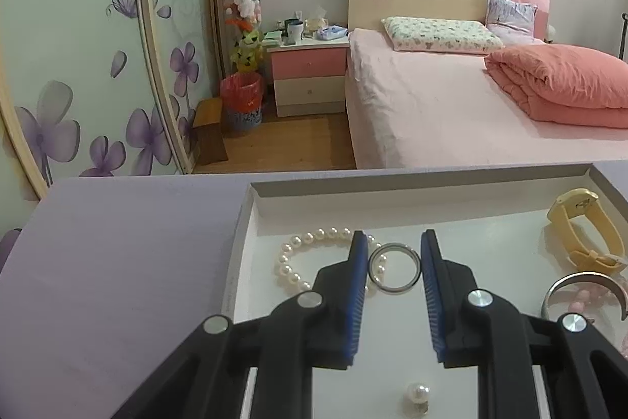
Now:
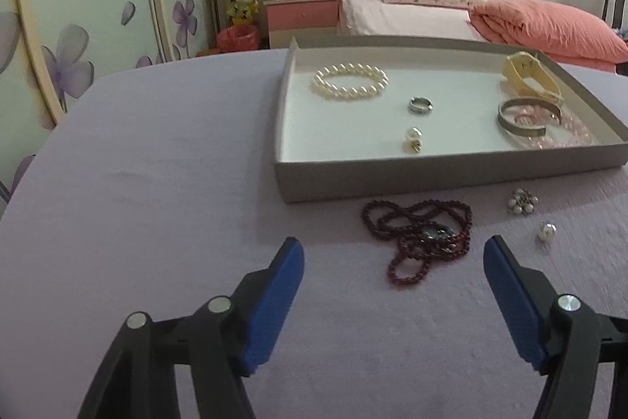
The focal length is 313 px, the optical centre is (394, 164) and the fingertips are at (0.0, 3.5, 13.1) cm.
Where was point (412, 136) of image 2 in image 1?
[417, 396]
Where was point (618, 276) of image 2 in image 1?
out of view
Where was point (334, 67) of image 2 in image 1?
[309, 234]
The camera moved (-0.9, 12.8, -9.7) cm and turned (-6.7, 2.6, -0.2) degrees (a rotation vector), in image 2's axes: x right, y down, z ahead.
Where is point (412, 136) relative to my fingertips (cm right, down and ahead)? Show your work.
Same point in image 1: (417, 396)
Lens distortion: too large to triangulate
Depth ~ 24.7 cm
Right of the camera = (x - centre x) * depth / focal length = (412 - 394) * 24.7 / 313 = 1.4 cm
Down from the camera = (y - centre y) * depth / focal length = (136 - 164) * 24.7 / 313 = -2.2 cm
Offset = (right, down, depth) - fingertips = (1.4, -2.2, 24.7) - (0.0, 3.5, 13.1) = (1.4, -5.7, 11.6) cm
Between the fingers? no
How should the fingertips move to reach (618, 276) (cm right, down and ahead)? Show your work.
Same point in image 1: out of view, so can't triangulate
Depth ~ 17.2 cm
Right of the camera ~ 16.2 cm
Down from the camera ~ 8.1 cm
Offset = (right, down, depth) - fingertips = (16.2, 8.1, 17.2) - (0.0, 3.5, 13.1) = (16.2, 4.6, 4.1) cm
Between the fingers? no
